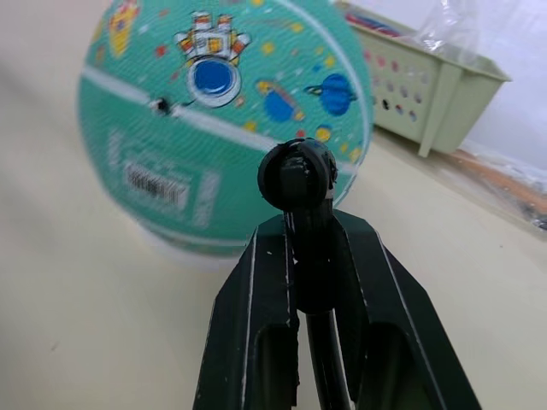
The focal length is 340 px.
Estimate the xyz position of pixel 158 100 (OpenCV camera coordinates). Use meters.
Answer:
(-0.043, -0.038, 0.126)

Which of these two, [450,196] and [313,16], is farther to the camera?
[450,196]

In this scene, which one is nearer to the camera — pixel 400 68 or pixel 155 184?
pixel 155 184

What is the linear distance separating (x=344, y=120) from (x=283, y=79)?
0.104 ft

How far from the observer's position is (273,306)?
0.062 meters

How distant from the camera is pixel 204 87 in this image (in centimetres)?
12.4

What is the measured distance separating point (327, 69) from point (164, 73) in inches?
2.51

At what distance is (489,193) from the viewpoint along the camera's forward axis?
0.428 metres

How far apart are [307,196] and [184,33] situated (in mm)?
88

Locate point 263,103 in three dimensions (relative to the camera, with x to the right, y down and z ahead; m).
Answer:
(-0.003, -0.037, 0.127)

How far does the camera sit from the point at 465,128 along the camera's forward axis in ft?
1.282

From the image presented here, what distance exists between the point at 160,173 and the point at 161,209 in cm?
2.0

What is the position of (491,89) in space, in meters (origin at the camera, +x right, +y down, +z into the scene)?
(0.243, -0.124, 0.365)

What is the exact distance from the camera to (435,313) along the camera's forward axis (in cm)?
6.2

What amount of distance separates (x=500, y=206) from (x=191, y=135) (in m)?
0.433

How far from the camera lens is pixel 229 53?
0.124 m

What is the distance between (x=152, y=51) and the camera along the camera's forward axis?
0.412 feet

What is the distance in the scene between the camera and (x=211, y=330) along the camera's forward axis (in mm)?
61

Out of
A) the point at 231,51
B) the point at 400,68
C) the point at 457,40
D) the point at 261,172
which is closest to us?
the point at 261,172

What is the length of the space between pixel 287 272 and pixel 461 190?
0.426m

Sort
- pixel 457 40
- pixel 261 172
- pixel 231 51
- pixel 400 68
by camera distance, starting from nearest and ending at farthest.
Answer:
pixel 261 172 → pixel 231 51 → pixel 400 68 → pixel 457 40

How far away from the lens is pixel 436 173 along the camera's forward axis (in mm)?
424

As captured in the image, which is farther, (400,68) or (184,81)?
(400,68)
